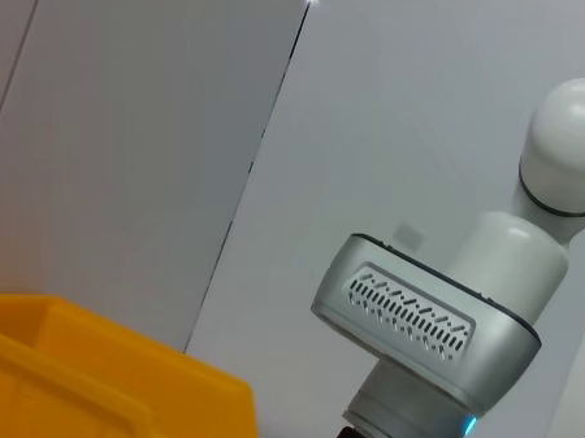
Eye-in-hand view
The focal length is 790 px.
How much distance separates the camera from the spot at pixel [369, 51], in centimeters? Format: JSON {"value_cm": 87.9}
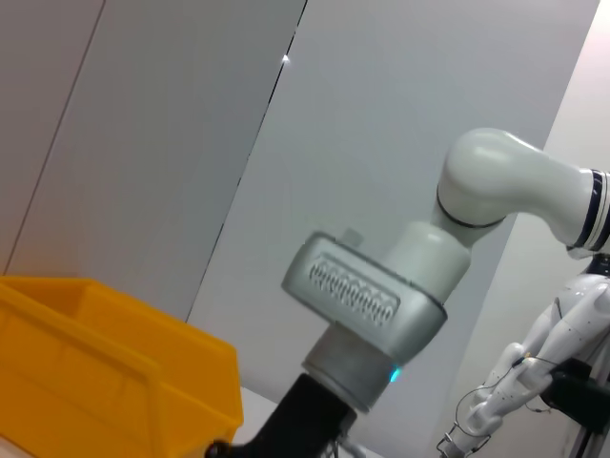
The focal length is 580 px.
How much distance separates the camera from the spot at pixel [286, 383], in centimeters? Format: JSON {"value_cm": 85.8}
